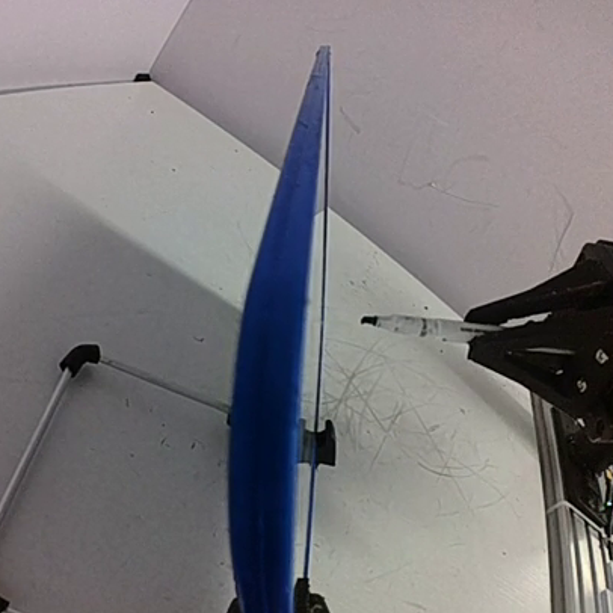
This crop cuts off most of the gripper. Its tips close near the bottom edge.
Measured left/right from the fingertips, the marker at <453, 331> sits 78 mm right.
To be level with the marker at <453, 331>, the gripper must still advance 146 mm.
